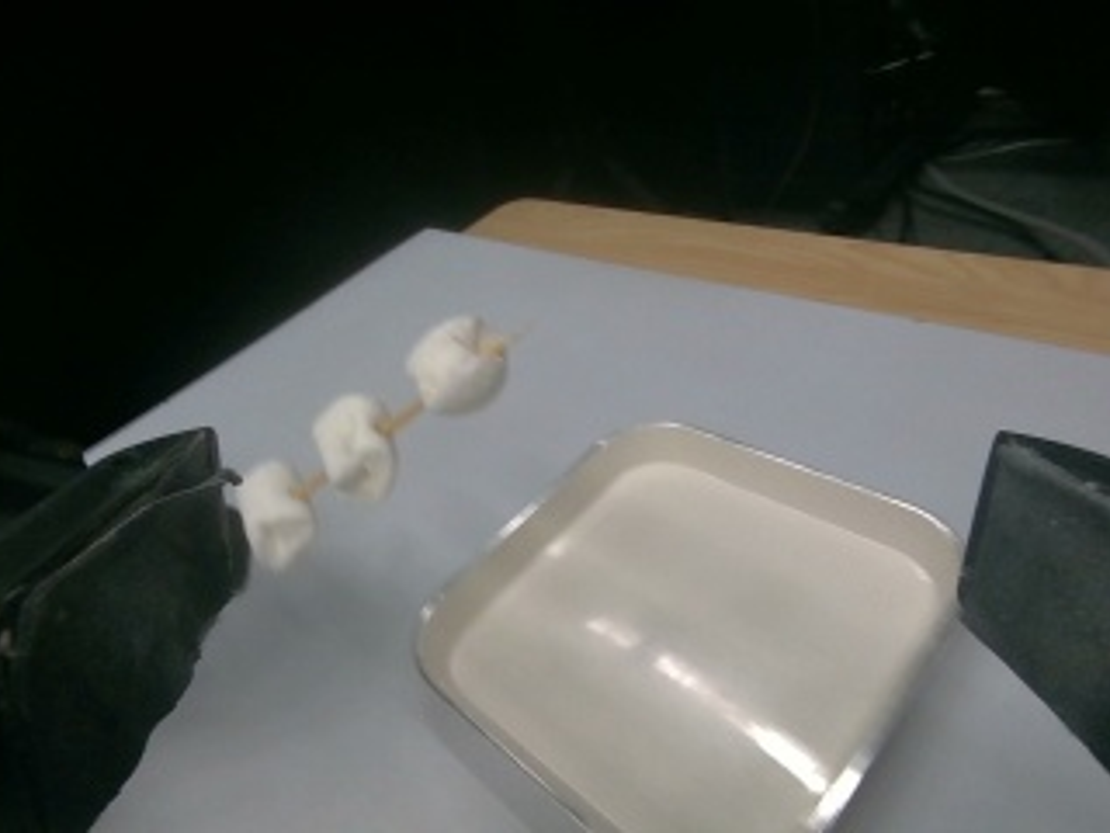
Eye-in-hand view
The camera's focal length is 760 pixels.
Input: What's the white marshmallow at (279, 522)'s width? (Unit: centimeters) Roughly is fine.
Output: 2 cm, roughly.
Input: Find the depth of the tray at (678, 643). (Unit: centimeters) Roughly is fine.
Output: About 26 cm from the camera.
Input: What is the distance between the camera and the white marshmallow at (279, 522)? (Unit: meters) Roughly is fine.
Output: Close to 0.20 m.
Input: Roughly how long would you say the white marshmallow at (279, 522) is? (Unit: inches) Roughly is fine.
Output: Around 1 in long.
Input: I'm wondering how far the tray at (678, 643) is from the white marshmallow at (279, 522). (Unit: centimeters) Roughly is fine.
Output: Roughly 14 cm.
